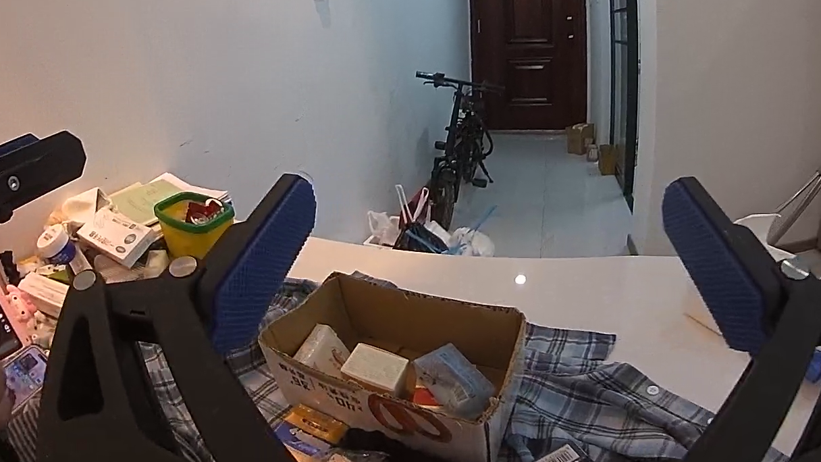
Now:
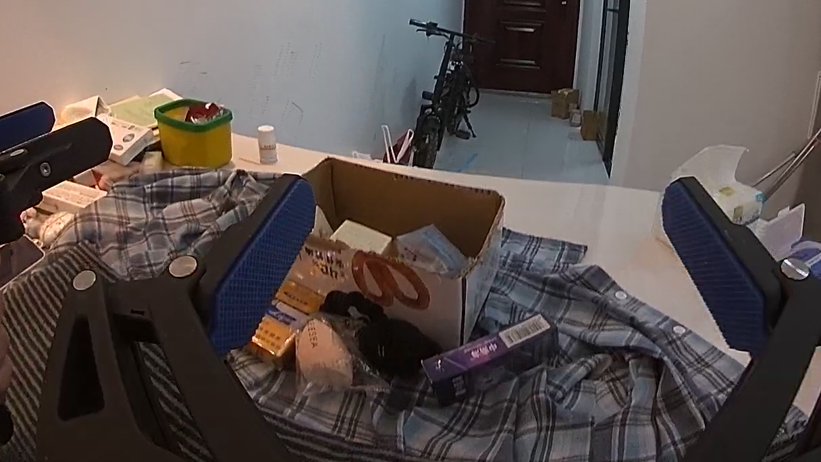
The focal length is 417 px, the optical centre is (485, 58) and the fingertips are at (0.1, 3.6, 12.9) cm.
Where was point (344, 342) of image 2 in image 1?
out of view
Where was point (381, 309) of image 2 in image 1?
[403, 443]
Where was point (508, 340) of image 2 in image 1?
out of view
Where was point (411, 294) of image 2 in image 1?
[432, 431]
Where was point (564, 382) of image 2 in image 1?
out of view
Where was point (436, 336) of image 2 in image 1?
[461, 461]
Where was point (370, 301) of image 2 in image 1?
[391, 438]
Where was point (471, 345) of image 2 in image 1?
out of view
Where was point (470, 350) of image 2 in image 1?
out of view
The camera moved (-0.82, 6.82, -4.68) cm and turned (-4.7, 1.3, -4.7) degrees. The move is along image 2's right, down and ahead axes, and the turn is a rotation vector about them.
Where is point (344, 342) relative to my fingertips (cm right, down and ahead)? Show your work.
In image 1: out of view, so can't triangulate
Estimated depth ≈ 23.5 cm
Right of the camera ≈ -10.1 cm
Down from the camera ≈ 20.4 cm
From the fingertips = (right, down, depth) − fingertips = (-10.1, 20.4, 23.5) − (0.1, 3.6, 12.9) = (-10.2, 16.8, 10.6) cm
Would the fingertips close on that exact spot? no
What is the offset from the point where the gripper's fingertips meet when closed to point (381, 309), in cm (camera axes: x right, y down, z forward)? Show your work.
In image 1: (403, 443)
Lens distortion: too large to triangulate
Estimated depth ≈ 26.4 cm
Right of the camera ≈ -7.7 cm
Down from the camera ≈ 18.8 cm
From the fingertips = (right, down, depth) − fingertips = (-7.7, 18.8, 26.4) − (0.1, 3.6, 12.9) = (-7.8, 15.2, 13.5) cm
Would the fingertips close on that exact spot? no
